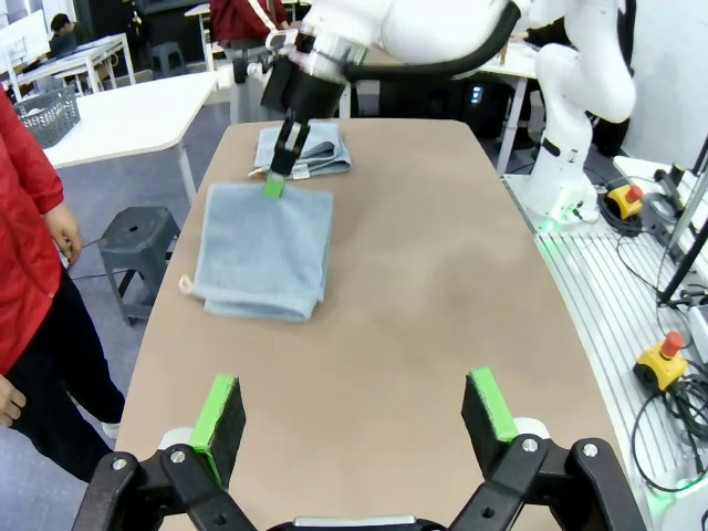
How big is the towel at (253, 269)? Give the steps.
Actual size ≈ 17.7 cm
Endpoints: (250, 317), (261, 185)
Size in pixels = √((261 - 250)² + (317 - 185)²) = 132 px
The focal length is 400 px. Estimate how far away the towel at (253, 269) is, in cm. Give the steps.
Distance from the camera = focal length × actual size / size in pixels = 400 × 17.7 / 132 = 53.6 cm
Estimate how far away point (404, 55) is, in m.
0.426
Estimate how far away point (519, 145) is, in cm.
268.0
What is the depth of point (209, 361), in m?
0.472
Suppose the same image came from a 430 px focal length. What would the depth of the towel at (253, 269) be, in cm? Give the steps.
Distance from the camera = focal length × actual size / size in pixels = 430 × 17.7 / 132 = 57.7 cm
